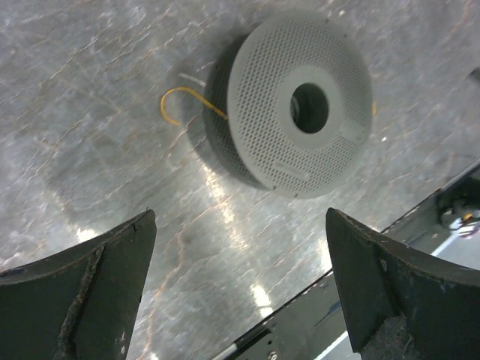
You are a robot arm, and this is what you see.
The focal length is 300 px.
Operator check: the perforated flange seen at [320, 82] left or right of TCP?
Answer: Right, judging by the image.
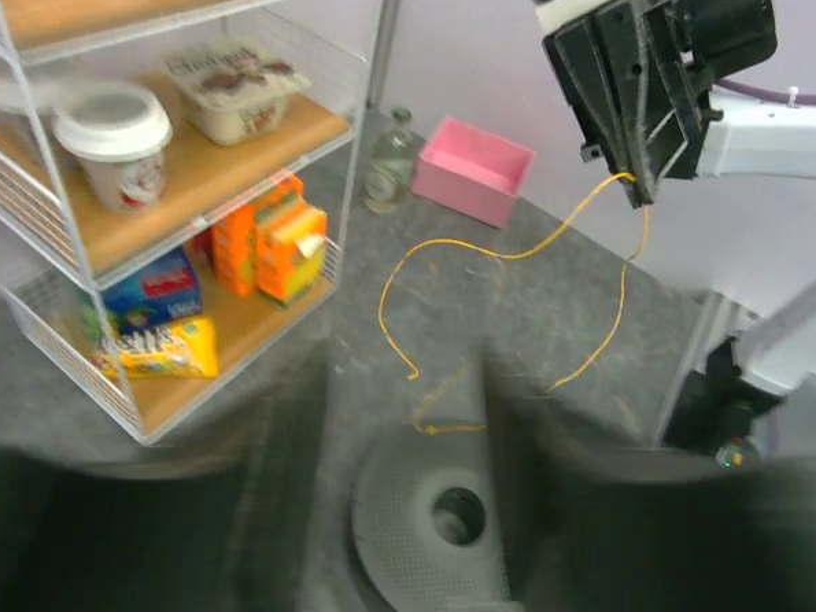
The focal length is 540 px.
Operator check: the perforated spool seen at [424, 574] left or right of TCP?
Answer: Right, judging by the image.
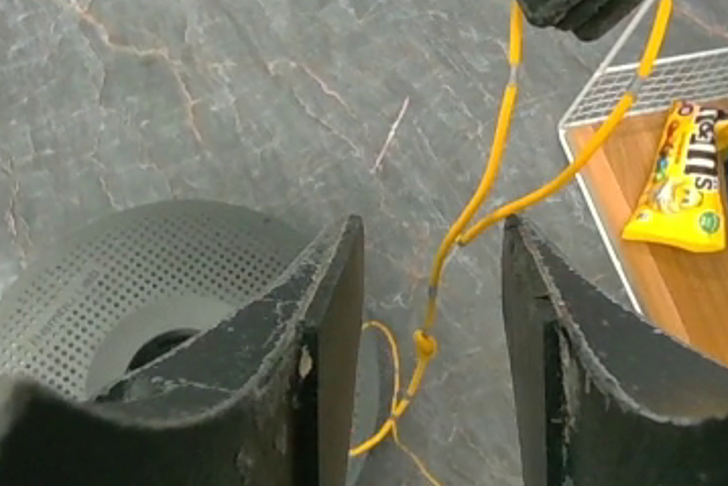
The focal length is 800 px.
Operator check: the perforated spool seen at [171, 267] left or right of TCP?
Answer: Left, judging by the image.
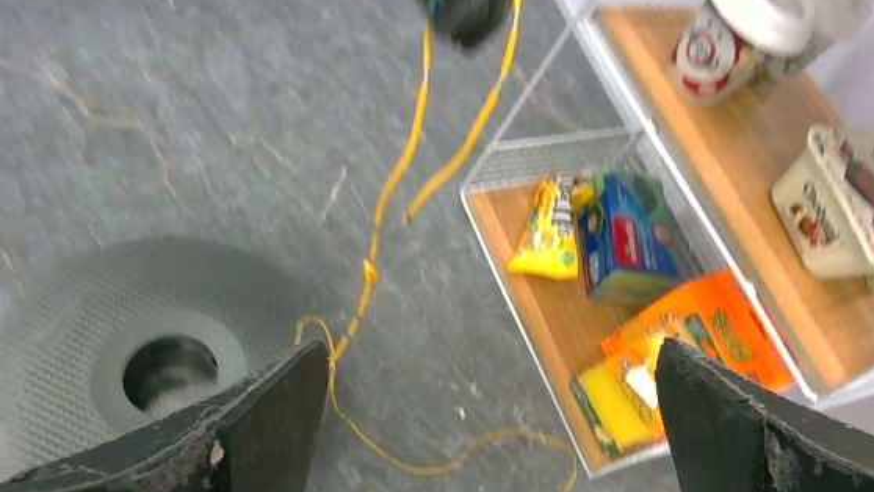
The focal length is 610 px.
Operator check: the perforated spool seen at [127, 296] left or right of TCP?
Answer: Left, judging by the image.
